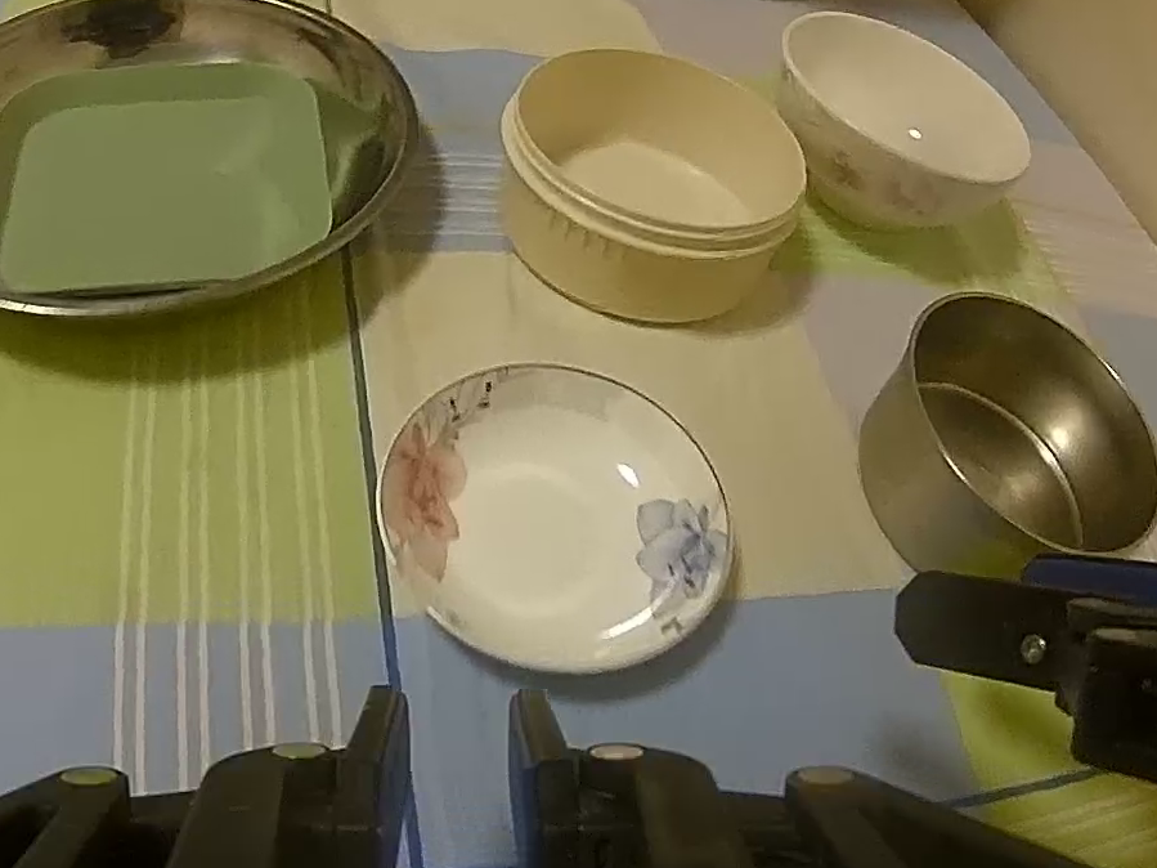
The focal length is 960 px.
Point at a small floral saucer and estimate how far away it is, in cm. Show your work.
Location: (555, 523)
Edge pixels: (389, 546), (724, 493)
Size in pixels = sqrt((724 - 389)^2 + (546 - 493)^2) = 339 px
Real size: about 10.4 cm
Distance = focal length * real size / size in pixels = 960 * 10.4 / 339 = 29.5 cm
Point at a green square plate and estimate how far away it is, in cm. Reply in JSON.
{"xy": [156, 188], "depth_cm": 36.1}
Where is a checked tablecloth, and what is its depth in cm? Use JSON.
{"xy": [40, 497], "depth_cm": 28.1}
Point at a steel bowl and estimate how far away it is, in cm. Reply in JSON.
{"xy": [1018, 446], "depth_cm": 34.5}
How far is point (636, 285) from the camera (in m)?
0.336
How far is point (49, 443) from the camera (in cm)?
29.2
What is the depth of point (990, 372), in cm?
34.4
